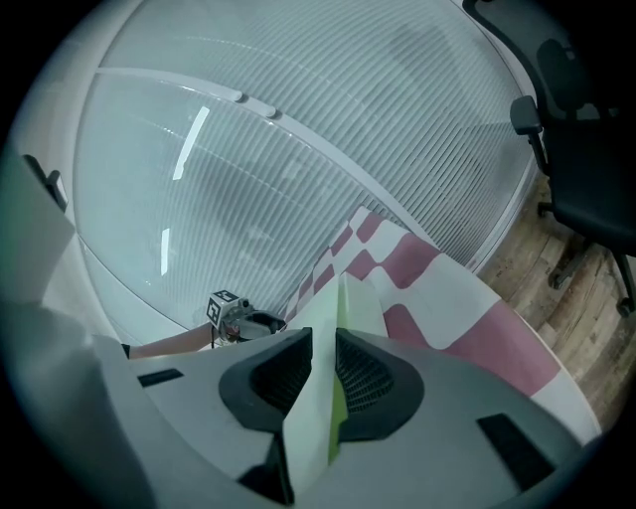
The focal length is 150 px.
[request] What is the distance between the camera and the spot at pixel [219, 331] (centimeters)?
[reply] 29.6 centimeters
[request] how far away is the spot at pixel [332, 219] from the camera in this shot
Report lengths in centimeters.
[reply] 46.4 centimeters
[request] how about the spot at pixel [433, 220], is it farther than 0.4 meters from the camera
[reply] Yes
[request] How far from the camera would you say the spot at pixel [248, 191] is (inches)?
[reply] 15.4 inches
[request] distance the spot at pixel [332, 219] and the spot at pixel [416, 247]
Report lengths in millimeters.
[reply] 327 millimeters
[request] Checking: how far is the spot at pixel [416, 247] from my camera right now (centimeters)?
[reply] 16.2 centimeters
